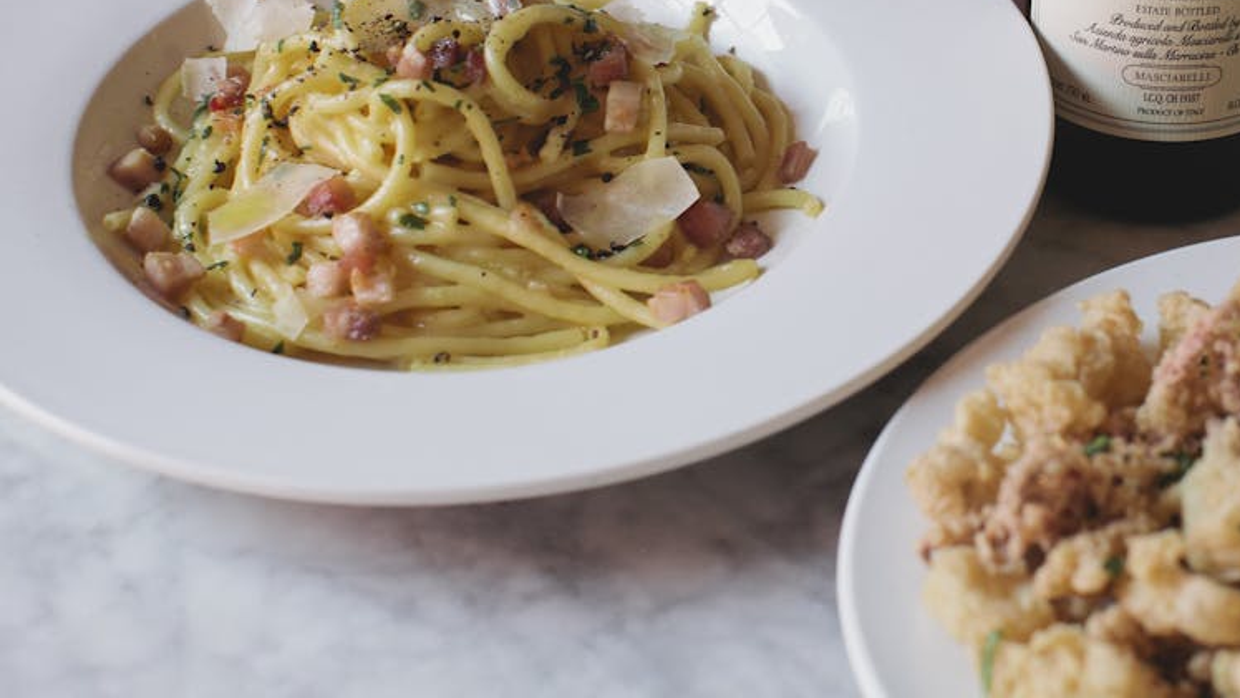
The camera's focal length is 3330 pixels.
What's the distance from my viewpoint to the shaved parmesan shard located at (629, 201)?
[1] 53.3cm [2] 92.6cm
2
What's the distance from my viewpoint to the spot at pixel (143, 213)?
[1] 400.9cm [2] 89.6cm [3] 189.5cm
2
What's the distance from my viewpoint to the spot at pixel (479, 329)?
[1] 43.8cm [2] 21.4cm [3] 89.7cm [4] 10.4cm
3
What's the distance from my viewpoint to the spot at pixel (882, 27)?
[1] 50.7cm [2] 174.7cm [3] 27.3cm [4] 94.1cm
4
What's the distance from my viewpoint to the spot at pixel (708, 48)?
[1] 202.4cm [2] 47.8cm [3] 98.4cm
3
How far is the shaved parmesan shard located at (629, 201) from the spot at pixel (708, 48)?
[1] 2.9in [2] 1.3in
1
